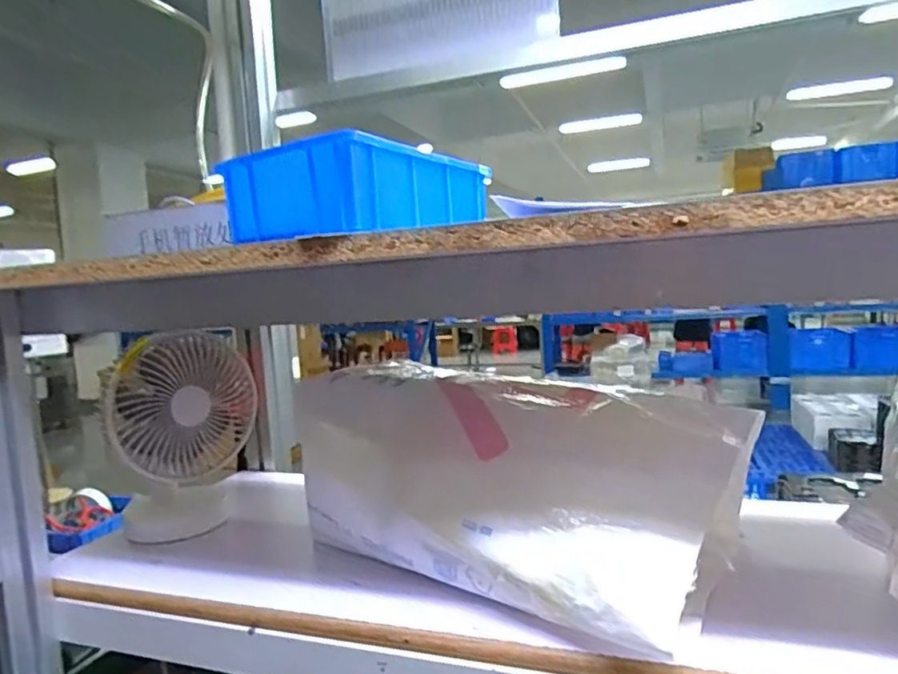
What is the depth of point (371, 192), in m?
0.458
